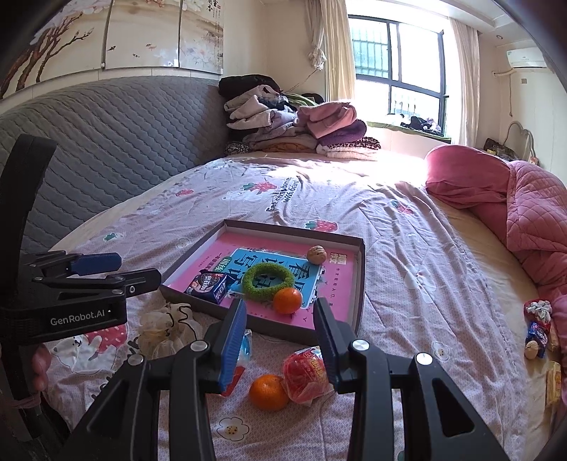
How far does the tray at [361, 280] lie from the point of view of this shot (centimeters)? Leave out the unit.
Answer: 31.0
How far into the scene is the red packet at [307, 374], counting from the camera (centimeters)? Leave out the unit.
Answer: 17.1
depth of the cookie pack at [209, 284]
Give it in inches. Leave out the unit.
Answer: 11.9
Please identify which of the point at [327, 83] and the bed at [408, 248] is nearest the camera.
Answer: bed at [408, 248]
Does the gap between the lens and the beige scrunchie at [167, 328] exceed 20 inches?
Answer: No.
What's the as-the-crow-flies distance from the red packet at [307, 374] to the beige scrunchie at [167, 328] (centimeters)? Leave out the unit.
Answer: 16.8
